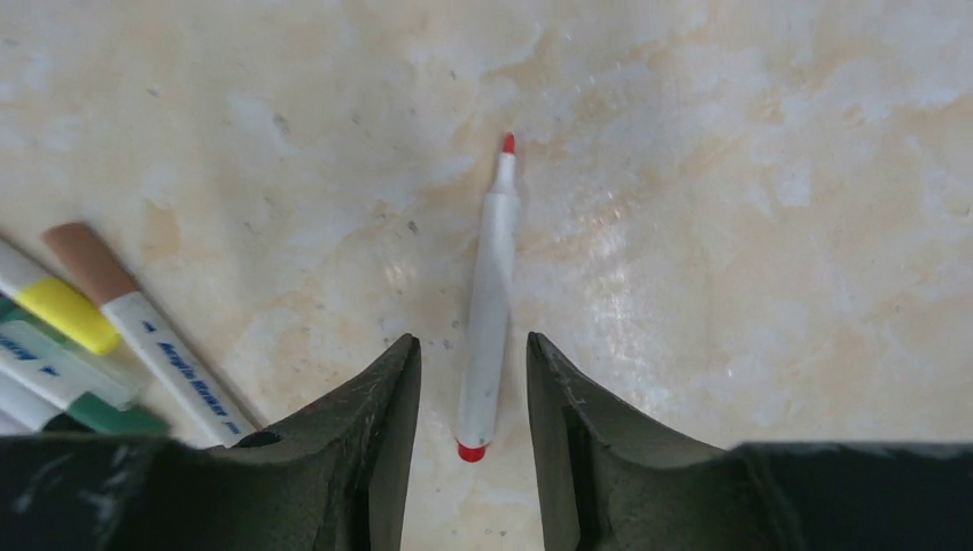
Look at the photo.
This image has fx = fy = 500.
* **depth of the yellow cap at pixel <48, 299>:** 16 centimetres.
